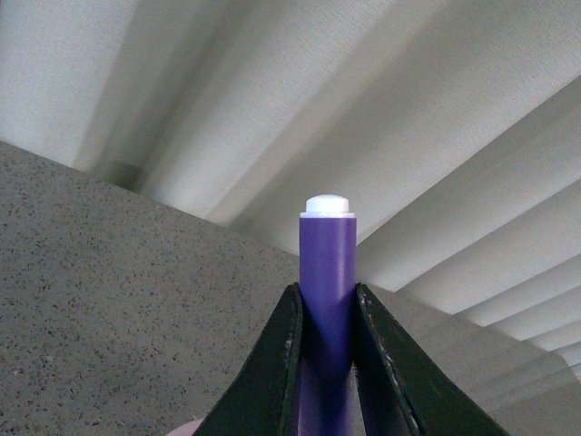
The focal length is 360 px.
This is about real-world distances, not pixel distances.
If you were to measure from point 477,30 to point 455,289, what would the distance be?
0.400 meters

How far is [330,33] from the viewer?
24.4 cm

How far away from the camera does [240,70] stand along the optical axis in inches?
11.15

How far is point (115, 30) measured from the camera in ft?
0.740

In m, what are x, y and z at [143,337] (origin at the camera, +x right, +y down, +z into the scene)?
(-0.103, 0.080, 0.254)

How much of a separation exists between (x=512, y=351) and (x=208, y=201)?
69.7 centimetres

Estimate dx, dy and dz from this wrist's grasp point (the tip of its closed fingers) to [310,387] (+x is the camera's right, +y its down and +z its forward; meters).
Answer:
(-0.004, 0.020, -0.011)

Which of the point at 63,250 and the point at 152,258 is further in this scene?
the point at 152,258

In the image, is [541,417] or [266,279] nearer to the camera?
[266,279]

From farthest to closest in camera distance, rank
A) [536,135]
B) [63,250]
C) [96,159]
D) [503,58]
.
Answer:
[536,135] → [96,159] → [503,58] → [63,250]

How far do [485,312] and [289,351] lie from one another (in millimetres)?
692

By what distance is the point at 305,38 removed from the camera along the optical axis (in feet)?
0.820

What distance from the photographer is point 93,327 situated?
9.30 inches

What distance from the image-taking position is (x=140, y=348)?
0.812 feet

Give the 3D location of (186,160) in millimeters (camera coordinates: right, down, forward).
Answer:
(-96, -58, 334)

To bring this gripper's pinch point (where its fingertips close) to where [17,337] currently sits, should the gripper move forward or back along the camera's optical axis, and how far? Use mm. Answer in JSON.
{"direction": "forward", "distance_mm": 105}

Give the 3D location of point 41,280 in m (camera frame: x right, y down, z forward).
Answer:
(-0.162, 0.037, 0.234)

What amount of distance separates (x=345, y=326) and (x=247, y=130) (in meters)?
0.238

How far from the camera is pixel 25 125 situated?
0.275 m

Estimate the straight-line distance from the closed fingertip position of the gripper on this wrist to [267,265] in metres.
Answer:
0.293

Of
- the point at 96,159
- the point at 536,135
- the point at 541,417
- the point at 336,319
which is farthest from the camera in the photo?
the point at 541,417

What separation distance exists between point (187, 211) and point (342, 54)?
0.206m

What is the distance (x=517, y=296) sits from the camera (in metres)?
0.615

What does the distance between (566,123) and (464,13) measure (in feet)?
0.555

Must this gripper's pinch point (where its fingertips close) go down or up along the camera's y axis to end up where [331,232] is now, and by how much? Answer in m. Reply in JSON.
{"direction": "up", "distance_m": 0.019}

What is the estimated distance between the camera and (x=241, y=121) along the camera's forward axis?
11.62 inches

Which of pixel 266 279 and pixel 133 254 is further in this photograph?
pixel 266 279
